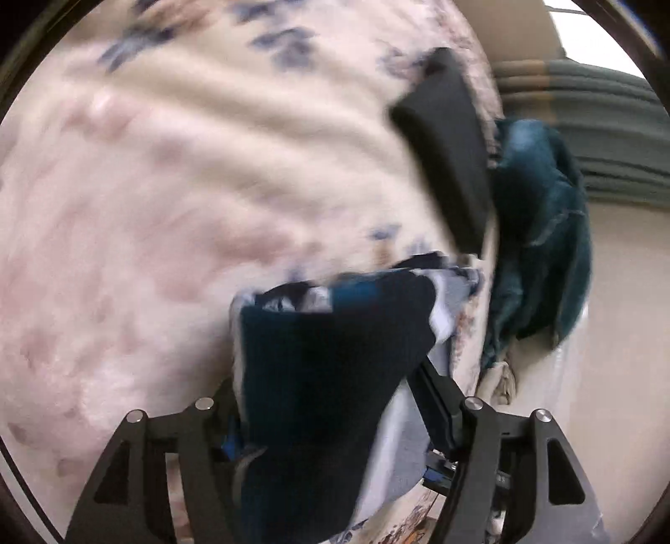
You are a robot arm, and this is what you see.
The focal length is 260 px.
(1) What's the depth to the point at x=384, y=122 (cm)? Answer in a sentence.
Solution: The distance between the lens and the point at x=384, y=122 is 19.1 cm.
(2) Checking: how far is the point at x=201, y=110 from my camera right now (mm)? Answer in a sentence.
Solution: The distance between the lens and the point at x=201, y=110 is 82 mm.
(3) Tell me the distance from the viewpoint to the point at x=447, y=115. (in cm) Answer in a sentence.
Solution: From the lens, the point at x=447, y=115 is about 22.5 cm away.
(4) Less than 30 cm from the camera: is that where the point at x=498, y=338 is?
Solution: No.
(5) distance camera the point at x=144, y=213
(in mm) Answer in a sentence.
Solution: The point at x=144, y=213 lies at roughly 76 mm from the camera.
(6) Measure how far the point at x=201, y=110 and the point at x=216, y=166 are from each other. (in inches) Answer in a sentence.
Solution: Going straight from the point at x=201, y=110 to the point at x=216, y=166 covers 1.1 in.
